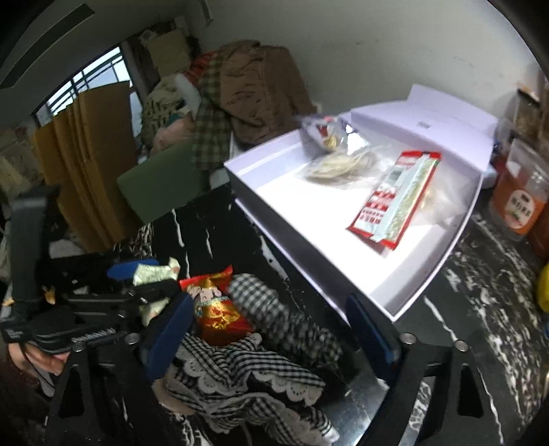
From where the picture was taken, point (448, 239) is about 16.1 centimetres away.
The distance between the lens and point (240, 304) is 15.1 centimetres.
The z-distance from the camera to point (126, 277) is 17.2 centimetres.
